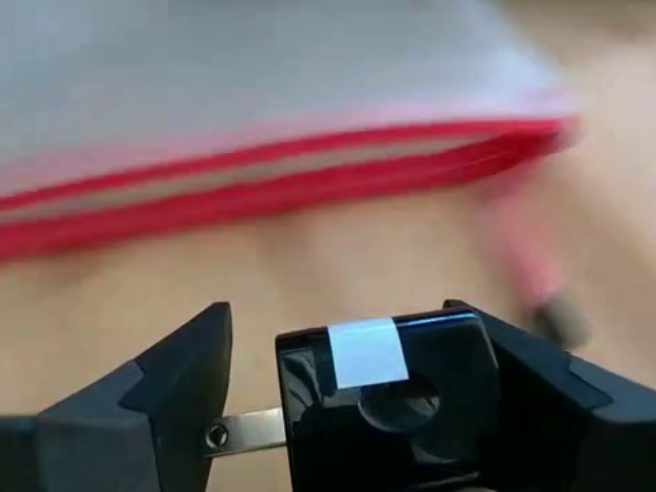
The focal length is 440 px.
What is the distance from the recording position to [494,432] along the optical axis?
0.236ft

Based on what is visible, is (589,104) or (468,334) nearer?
(468,334)

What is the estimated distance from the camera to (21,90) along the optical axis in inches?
8.35

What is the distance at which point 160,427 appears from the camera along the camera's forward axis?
0.202 feet

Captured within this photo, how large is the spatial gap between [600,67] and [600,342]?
0.133 metres

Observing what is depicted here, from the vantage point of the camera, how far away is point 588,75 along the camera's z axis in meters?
0.207

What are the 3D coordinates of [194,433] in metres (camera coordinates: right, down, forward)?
(-0.024, 0.033, 0.076)

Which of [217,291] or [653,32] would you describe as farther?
[653,32]

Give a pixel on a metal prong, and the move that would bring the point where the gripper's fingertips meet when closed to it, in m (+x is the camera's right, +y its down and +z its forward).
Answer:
(249, 431), offset (-0.018, 0.015, -0.030)

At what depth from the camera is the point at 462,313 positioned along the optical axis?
3.06 inches

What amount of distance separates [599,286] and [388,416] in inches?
4.73

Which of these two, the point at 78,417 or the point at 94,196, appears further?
the point at 94,196

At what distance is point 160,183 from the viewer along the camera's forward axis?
6.58 inches

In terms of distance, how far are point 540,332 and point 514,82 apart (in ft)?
0.377

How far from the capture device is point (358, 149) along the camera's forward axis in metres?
0.172

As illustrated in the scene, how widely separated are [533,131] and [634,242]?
53 millimetres

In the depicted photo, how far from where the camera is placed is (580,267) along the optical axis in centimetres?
16.0

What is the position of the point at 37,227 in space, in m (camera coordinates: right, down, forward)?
(-0.113, -0.007, 0.165)

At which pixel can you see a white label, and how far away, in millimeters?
(368, 354), 73 millimeters
